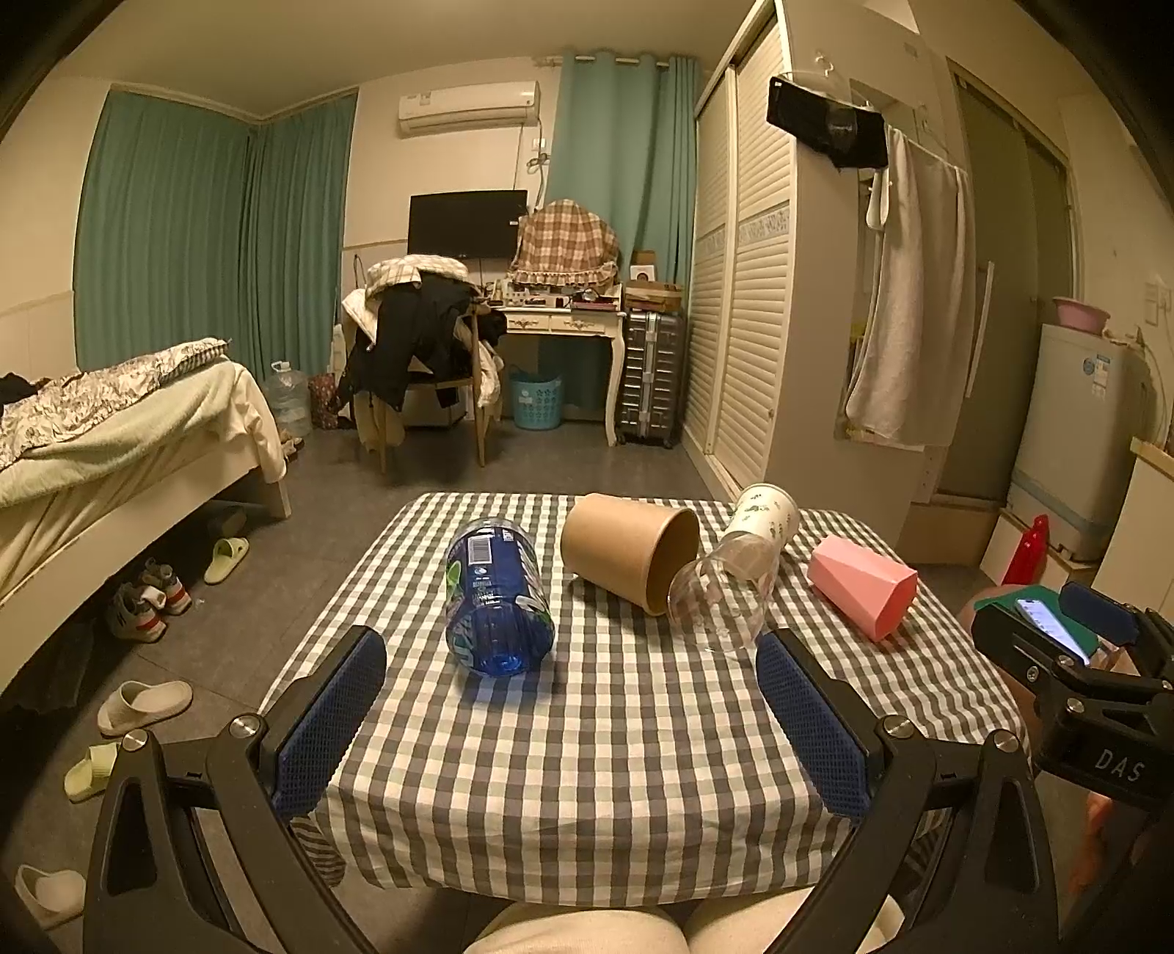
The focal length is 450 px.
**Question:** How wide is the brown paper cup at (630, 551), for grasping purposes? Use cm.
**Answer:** Edge to edge, the brown paper cup at (630, 551) spans 10.5 centimeters.

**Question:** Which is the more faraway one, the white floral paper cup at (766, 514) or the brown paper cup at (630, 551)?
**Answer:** Between the white floral paper cup at (766, 514) and the brown paper cup at (630, 551), the object deeper in the scene is the white floral paper cup.

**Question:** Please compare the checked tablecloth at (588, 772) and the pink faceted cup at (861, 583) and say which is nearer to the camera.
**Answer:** Measured from the camera, the closer of the checked tablecloth at (588, 772) and the pink faceted cup at (861, 583) is the checked tablecloth.

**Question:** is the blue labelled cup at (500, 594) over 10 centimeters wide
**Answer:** no

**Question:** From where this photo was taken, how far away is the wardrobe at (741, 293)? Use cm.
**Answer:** Relative to the camera, the wardrobe at (741, 293) sits at a depth of 161.8 centimeters.

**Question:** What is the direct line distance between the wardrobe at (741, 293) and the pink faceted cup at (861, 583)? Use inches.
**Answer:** The distance separating the wardrobe at (741, 293) and the pink faceted cup at (861, 583) is roughly 65.3 inches.

